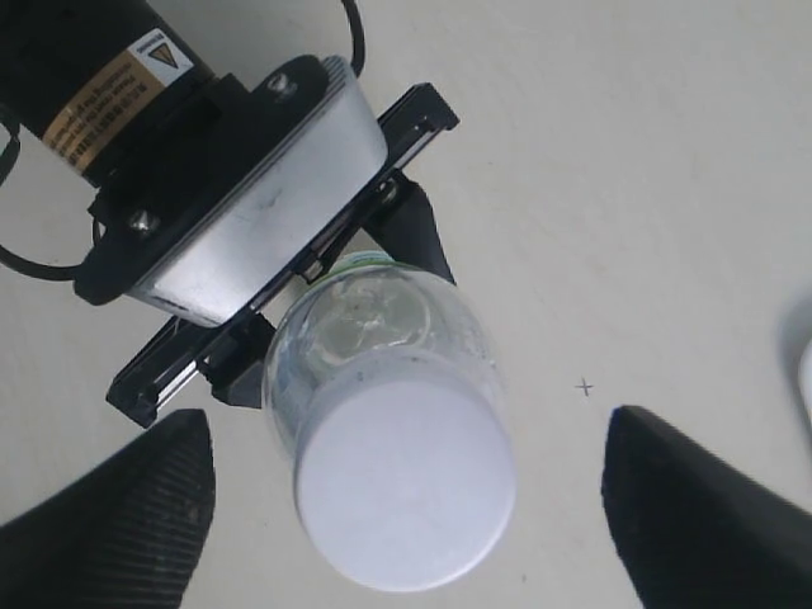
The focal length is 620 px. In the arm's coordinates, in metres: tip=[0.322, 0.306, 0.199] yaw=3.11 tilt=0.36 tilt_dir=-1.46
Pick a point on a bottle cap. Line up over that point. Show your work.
Bottle cap: at (404, 487)
Spot straight below the gripper: (412, 457)
Error right in the image ~ -0.002 m
Error up in the image ~ -0.003 m
Image right, in the arm's axes = (cos(yaw), sin(yaw)) = (cos(3.11), sin(3.11)) = (-1.000, 0.032)
Image up, in the arm's axes = (-sin(yaw), cos(yaw)) = (-0.032, -1.000)
Move = error right * image right + error up * image up = -0.002 * (-1.000, 0.032) + (-0.003) * (-0.032, -1.000) = (0.002, 0.003) m
Goal = tip + move = (0.322, 0.306) + (0.002, 0.003) = (0.324, 0.309) m
Distance to move = sqrt(0.002**2 + 0.003**2) = 0.004 m
Lined up to begin with (within 0.02 m)? 0.004 < 0.02, so yes
